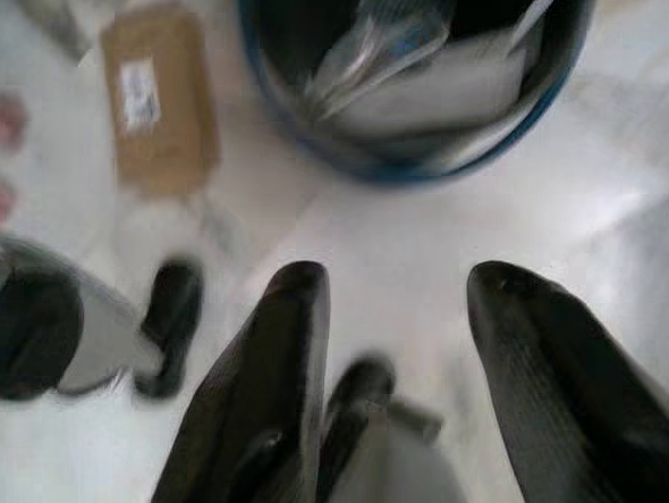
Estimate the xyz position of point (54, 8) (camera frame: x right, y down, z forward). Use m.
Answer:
(-0.413, -0.358, 0.659)

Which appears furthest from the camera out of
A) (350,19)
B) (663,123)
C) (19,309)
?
(663,123)

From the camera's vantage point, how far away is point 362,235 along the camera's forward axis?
633 mm

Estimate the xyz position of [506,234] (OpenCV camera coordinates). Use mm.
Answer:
(233, -24, 624)

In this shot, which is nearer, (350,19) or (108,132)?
(350,19)

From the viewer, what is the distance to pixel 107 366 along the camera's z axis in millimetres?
415

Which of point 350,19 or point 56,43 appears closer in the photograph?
point 350,19

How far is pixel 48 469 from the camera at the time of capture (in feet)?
2.137

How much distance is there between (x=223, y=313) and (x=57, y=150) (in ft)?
1.122

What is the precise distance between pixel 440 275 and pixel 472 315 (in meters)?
0.537

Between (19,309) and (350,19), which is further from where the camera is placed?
(350,19)

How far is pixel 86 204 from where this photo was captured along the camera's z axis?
655mm

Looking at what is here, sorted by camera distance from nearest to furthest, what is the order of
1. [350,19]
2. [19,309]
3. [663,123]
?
1. [19,309]
2. [350,19]
3. [663,123]

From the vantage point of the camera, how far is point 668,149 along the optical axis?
620 mm

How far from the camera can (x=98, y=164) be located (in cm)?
65.3

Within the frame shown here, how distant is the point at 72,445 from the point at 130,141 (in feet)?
1.450

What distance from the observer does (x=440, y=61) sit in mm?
420

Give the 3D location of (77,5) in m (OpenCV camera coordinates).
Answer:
(-0.377, -0.361, 0.655)

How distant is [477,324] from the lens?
99 millimetres

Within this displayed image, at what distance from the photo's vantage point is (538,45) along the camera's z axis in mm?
391

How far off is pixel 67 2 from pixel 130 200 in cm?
30.8

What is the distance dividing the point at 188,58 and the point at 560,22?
1.577 ft

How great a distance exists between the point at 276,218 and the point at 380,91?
0.253 metres
